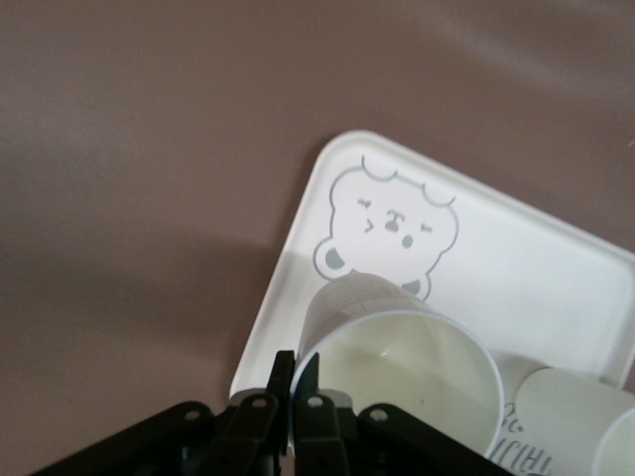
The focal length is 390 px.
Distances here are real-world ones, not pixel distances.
Q: Compute the norm of the vector from the spot at (496, 381) to the spot at (296, 66).
A: 0.222 meters.
Q: Distance from camera: which is greater, the spot at (524, 146) or the spot at (296, 66)?
A: The spot at (524, 146).
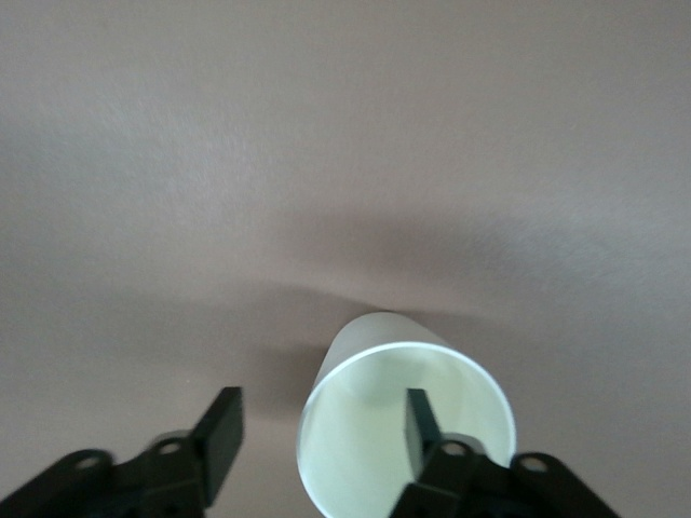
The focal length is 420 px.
Q: Compute the norm of the vector from the spot at (471, 495) to the spot at (86, 76).
A: 0.242 meters.
Q: Distance from camera: which is greater, the spot at (471, 495) or the spot at (15, 295)?
A: The spot at (15, 295).
